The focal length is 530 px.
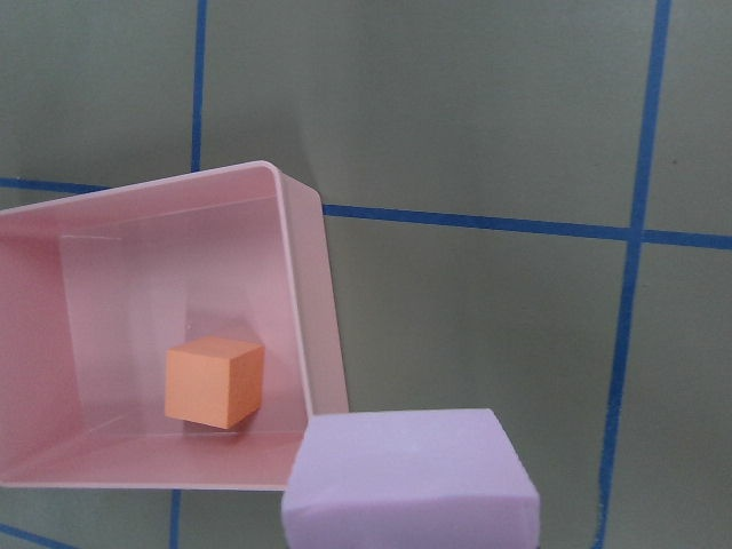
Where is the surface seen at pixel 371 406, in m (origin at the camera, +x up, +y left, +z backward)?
(-0.121, -0.004, -0.478)

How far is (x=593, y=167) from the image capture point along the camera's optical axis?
41.5cm

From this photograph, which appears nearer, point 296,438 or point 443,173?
point 443,173

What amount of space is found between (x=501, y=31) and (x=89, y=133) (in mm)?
420

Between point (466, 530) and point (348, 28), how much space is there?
439 millimetres

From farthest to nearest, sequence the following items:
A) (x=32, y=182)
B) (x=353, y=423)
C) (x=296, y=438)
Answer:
(x=32, y=182) → (x=296, y=438) → (x=353, y=423)

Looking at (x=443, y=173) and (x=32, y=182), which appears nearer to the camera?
(x=443, y=173)

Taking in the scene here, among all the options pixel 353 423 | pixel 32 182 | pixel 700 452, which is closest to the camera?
pixel 353 423

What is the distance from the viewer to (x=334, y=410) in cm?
43.7

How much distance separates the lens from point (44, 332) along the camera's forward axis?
1.775ft

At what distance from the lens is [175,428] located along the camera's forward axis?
536 mm

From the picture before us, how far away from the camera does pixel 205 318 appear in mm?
518

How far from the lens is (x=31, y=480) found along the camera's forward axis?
471mm

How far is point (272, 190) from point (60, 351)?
298 millimetres

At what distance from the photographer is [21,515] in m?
0.611

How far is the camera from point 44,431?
52.9 centimetres

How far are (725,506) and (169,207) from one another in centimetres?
53.1

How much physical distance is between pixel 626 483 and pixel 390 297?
24.1cm

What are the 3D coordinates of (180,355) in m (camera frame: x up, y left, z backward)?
(-0.072, 0.161, -0.458)

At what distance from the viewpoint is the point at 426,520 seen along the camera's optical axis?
127 millimetres

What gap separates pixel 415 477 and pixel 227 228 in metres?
0.411

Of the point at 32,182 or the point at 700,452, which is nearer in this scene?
the point at 700,452

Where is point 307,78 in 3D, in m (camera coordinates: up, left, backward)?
(0.176, 0.054, -0.478)
